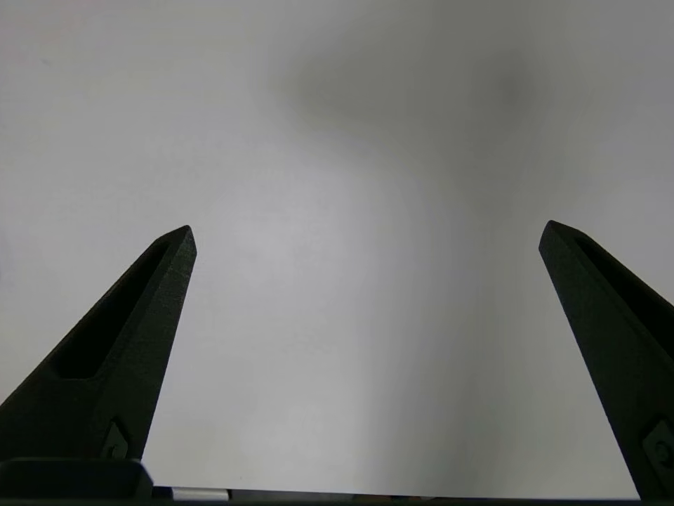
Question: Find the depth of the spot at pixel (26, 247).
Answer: 10.6 in

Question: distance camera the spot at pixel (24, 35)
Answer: 9.2 in

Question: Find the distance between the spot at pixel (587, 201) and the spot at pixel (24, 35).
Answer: 12.4 in

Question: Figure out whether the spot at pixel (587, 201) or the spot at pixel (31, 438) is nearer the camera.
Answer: The spot at pixel (31, 438)

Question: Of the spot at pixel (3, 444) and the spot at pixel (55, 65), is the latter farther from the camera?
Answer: Yep

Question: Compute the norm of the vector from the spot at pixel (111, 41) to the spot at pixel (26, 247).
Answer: 5.1 in

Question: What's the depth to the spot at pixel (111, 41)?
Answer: 9.3 in

